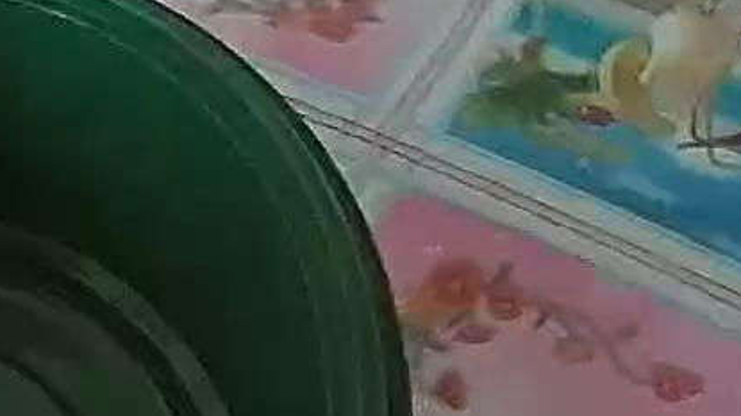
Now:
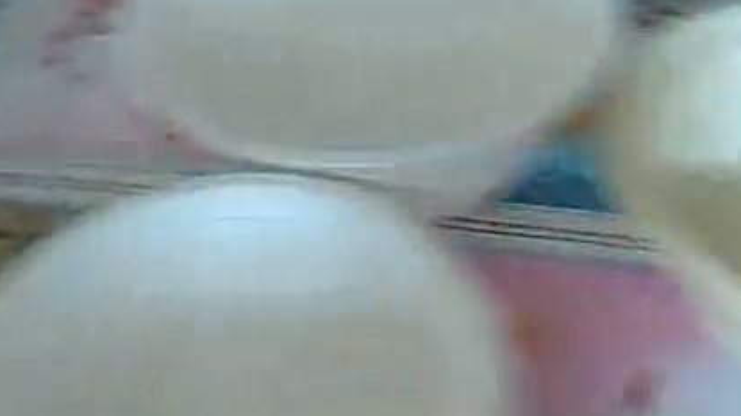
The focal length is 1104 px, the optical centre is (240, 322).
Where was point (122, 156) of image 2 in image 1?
out of view
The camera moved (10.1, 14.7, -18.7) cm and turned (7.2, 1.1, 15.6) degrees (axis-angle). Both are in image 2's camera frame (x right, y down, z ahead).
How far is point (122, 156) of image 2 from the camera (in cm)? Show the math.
Match in image 1: out of view, so can't triangulate
Estimated depth ~ 37.1 cm
